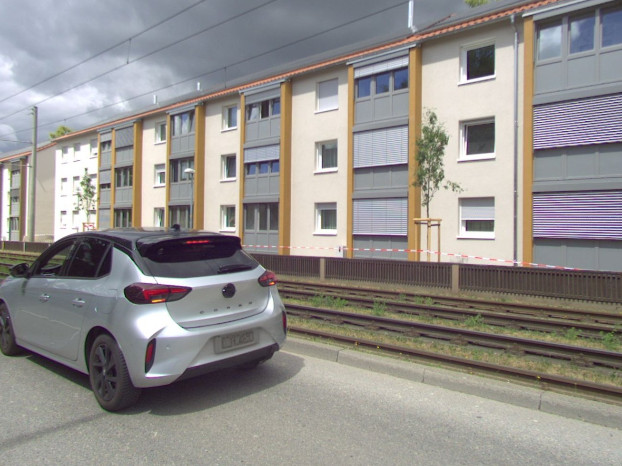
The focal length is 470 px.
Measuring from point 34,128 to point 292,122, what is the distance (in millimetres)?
22940

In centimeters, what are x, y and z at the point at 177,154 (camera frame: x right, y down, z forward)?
(-774, -442, 2733)

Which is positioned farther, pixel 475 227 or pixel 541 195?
pixel 475 227

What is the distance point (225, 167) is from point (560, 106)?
54.8 feet

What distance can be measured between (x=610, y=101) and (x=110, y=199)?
29438mm

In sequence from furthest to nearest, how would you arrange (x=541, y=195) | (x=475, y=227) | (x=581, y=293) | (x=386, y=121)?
(x=386, y=121), (x=475, y=227), (x=541, y=195), (x=581, y=293)

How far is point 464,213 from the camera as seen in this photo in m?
16.7

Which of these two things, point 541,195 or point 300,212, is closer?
point 541,195

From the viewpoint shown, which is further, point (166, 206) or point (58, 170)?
point (58, 170)

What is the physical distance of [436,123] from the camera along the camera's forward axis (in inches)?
677

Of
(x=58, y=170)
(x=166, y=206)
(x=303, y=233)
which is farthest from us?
(x=58, y=170)

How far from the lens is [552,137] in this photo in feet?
47.0

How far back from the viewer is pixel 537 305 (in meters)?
9.81

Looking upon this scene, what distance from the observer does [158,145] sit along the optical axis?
98.6 feet

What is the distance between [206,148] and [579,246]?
62.3 feet

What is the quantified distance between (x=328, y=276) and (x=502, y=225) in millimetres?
7954

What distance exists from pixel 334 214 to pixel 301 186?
2.01 meters

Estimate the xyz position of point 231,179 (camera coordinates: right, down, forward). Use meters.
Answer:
(-4.28, -2.79, 25.47)

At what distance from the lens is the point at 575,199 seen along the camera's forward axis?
45.6 ft

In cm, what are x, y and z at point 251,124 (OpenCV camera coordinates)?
(-291, -522, 2316)

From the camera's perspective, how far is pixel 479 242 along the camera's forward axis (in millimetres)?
16214

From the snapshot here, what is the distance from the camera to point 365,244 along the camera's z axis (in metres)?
18.8

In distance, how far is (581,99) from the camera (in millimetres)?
13737
